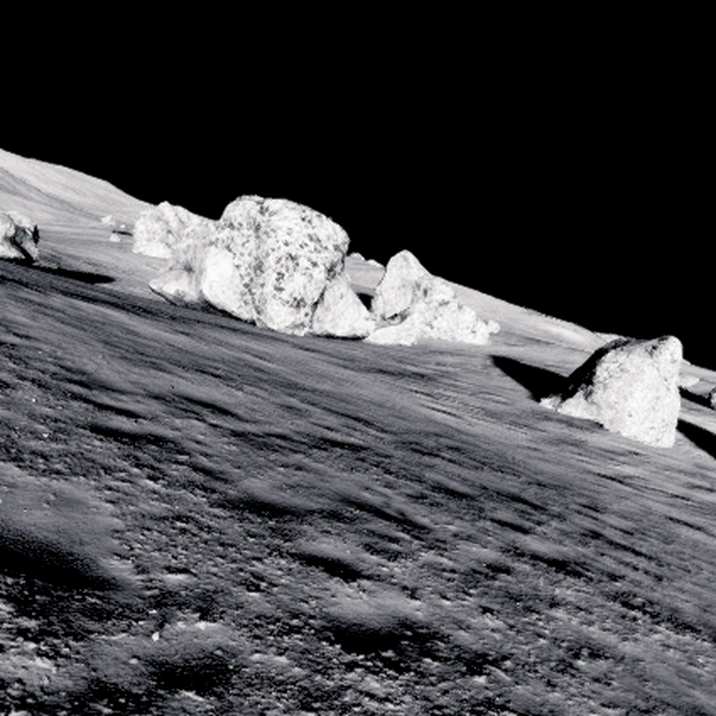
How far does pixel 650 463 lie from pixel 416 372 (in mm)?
11361

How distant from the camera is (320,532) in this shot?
538 centimetres

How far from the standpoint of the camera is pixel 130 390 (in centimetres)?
853

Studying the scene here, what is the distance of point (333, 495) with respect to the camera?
21.8 feet

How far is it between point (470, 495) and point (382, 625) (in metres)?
5.18

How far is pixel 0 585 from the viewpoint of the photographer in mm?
3088

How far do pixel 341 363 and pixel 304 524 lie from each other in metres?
17.8

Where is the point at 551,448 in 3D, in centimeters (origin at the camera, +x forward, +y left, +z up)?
(1741, -630, -301)

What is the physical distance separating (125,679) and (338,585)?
2074 millimetres

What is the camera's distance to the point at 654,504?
1367cm

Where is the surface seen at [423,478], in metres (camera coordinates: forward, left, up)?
(8.99, -1.10, -2.08)

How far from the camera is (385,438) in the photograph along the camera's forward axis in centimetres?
1137

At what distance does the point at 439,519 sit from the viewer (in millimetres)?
7110

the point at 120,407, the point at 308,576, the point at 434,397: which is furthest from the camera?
the point at 434,397

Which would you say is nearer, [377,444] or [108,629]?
[108,629]

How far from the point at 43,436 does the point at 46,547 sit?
2323 mm

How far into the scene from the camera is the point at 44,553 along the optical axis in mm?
3548

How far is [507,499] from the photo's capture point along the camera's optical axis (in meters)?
9.54

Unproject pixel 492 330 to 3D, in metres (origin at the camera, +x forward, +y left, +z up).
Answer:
(56.30, -13.85, 2.60)

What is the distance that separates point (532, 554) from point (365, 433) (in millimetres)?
4900

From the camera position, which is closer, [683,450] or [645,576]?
[645,576]

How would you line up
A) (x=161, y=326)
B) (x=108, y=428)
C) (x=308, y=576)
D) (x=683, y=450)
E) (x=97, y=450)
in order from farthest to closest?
1. (x=683, y=450)
2. (x=161, y=326)
3. (x=108, y=428)
4. (x=97, y=450)
5. (x=308, y=576)

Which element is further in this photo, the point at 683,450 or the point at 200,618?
the point at 683,450
